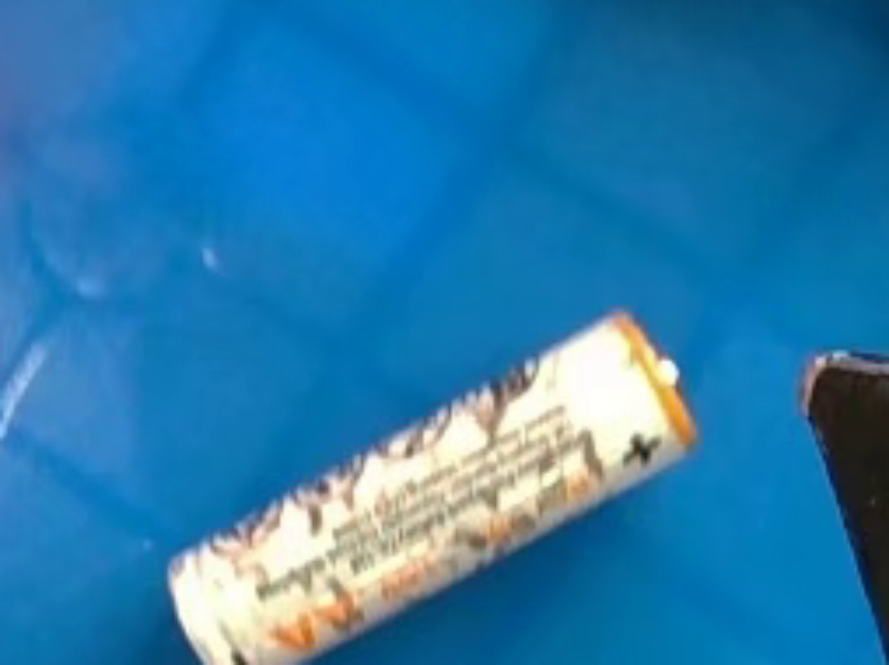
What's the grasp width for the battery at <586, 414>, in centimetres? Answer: 1.5 centimetres
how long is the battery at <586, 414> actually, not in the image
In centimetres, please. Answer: 5.1 centimetres
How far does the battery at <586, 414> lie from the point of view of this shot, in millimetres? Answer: 125 millimetres
